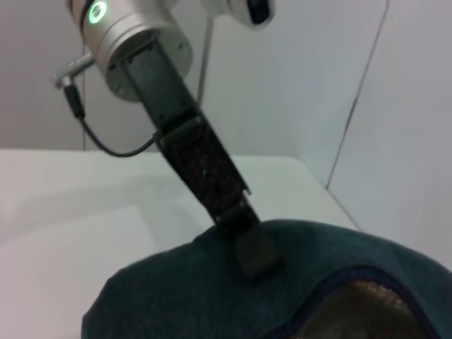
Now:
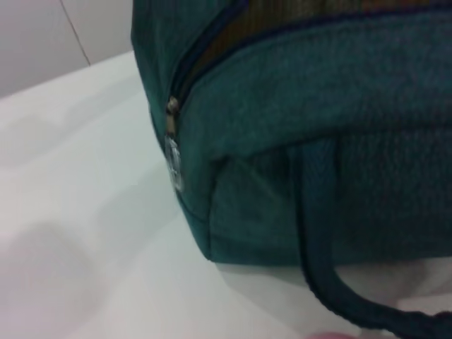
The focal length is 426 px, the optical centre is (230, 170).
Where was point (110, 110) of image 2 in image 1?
[66, 223]
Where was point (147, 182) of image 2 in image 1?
out of view
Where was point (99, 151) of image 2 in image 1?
[33, 276]
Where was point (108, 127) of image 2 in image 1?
[54, 245]
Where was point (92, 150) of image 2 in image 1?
[26, 271]
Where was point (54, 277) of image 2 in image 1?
out of view
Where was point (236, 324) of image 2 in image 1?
out of view
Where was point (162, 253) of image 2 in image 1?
out of view
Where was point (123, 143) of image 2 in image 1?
[61, 275]
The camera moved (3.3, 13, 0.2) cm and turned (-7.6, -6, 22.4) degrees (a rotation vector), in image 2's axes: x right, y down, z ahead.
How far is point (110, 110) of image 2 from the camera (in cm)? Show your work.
Same point in image 1: (66, 223)
Lens distortion: small
With the camera's turn undone = (66, 223) rotated by (7.6, 6, -22.4) degrees = (137, 214)
Disparity in y = 214 - 110 = 104 px
Pixels from centre = 214 - 170 = 44 px
Depth = (focal length * move down - pixels from centre * move ahead) / disparity = (426 * 13 - 44 * 0.2) / 104 = (5538 - 8.8) / 104 = 5529.2 / 104 = 53.2 cm
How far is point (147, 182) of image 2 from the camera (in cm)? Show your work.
Same point in image 1: out of view, so can't triangulate
Estimated depth ~ 41.2 cm
